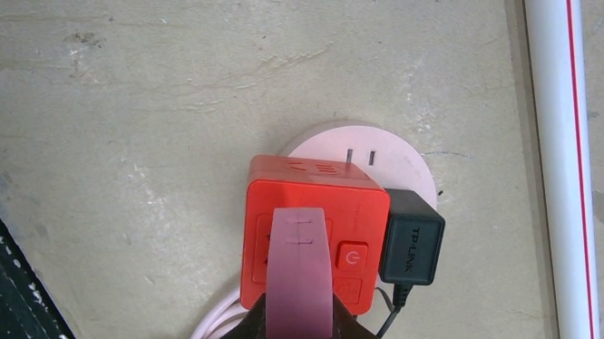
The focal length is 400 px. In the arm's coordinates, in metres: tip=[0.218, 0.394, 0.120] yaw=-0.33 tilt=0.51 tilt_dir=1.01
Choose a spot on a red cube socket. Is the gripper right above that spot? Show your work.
Red cube socket: at (327, 185)
Where the gripper would land: (279, 211)
Error right in the image ≈ 0.014 m
Error up in the image ≈ 0.036 m
Image right, in the arm's axes = (cos(yaw), sin(yaw)) = (cos(-0.33), sin(-0.33)) = (0.946, -0.324)
Image up, in the arm's axes = (-sin(yaw), cos(yaw)) = (0.324, 0.946)
Move = error right × image right + error up × image up = 0.014 × (0.946, -0.324) + 0.036 × (0.324, 0.946) = (0.025, 0.030) m
New position = tip + move = (0.218, 0.394) + (0.025, 0.030) = (0.243, 0.424) m
Distance to move = √(0.025² + 0.030²) = 0.039 m
Lined up (within 0.02 m)? 0.039 ≥ 0.02, so no
